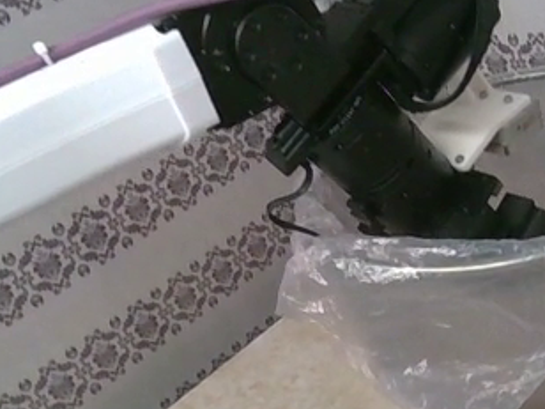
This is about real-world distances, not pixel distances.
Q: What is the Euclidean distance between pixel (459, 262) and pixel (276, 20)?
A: 14.8 cm
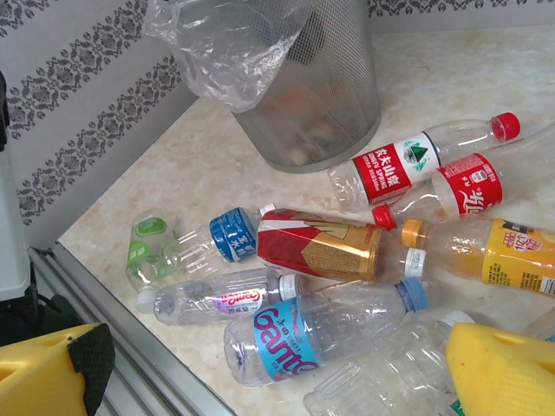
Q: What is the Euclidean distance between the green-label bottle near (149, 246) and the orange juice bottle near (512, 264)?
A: 42.9 cm
